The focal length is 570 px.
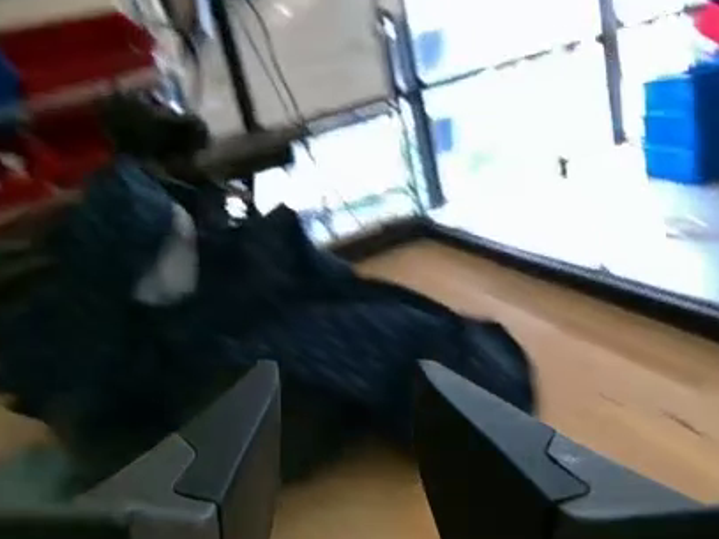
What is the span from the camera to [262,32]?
10.805 ft

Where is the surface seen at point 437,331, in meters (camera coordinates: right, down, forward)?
(0.049, 0.040, 0.376)

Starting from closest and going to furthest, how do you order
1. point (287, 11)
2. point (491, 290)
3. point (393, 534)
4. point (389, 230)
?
point (393, 534) < point (491, 290) < point (389, 230) < point (287, 11)

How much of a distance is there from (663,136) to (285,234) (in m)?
3.82

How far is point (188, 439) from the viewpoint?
70 mm

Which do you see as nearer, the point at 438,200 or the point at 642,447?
the point at 642,447

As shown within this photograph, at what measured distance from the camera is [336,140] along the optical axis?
11.763ft

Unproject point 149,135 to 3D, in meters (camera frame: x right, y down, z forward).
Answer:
(-0.228, -0.145, 0.604)

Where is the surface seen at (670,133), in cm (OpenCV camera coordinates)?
(181.6, -79.8, 358.8)

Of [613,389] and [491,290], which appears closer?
[613,389]

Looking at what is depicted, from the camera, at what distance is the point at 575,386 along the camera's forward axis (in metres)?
0.42

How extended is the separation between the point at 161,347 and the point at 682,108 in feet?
12.38

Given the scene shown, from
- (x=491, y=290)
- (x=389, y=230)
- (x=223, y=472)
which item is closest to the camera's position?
(x=223, y=472)

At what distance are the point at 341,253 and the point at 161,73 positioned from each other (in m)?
1.96

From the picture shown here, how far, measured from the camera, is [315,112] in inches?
138.07

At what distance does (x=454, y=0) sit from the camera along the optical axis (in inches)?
142.60

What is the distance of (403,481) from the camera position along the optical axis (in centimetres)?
36.4

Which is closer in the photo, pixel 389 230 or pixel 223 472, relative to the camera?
pixel 223 472

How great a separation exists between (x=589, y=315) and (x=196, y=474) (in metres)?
0.51

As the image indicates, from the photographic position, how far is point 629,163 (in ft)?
13.31

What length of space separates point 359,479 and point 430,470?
298 mm

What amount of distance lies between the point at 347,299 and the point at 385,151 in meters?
3.41

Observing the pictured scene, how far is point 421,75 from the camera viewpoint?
367.2 centimetres
